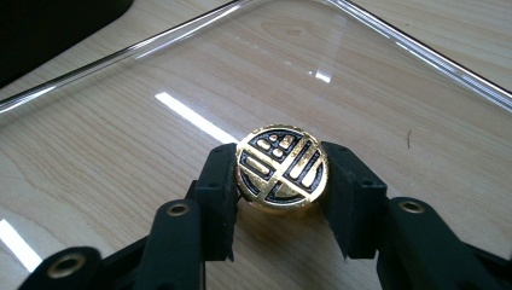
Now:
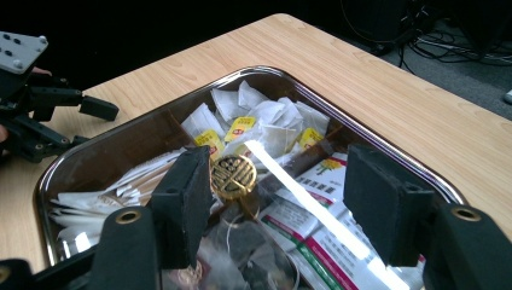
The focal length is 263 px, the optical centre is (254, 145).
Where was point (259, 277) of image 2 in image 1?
out of view
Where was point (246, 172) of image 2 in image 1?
moved
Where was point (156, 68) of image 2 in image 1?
out of view
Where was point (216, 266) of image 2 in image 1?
out of view
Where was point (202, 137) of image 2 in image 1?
out of view
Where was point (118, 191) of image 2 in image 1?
out of view
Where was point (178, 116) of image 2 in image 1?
out of view
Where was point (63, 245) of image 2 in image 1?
out of view
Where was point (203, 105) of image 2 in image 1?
out of view
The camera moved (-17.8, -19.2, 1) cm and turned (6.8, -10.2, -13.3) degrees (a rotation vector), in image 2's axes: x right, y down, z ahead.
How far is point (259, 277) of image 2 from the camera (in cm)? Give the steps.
Same point in image 1: out of view, so can't triangulate
Depth by eye ≈ 16.1 cm
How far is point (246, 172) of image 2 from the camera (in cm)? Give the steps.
Same point in image 1: it moved, so can't triangulate
Depth by eye ≈ 17.8 cm
